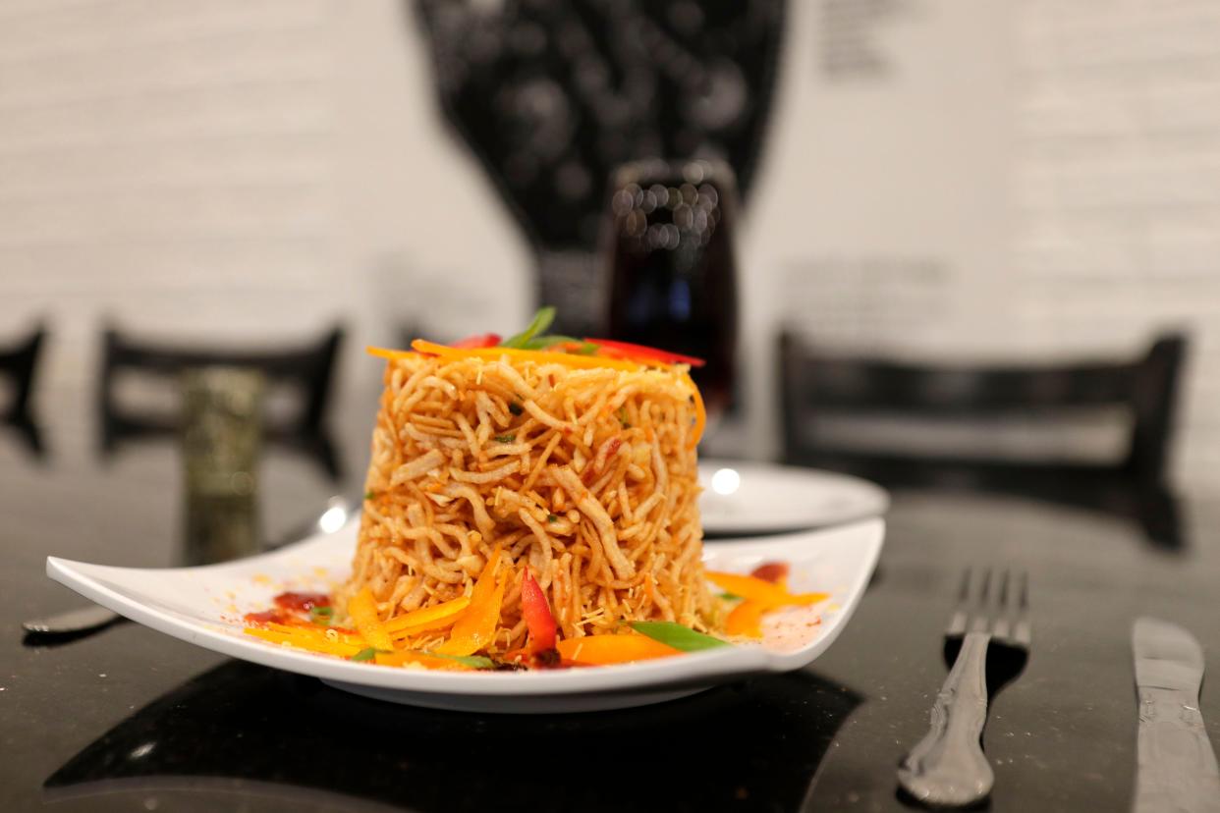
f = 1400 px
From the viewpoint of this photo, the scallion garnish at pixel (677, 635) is 17 inches away.
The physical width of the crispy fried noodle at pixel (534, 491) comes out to 4 inches.
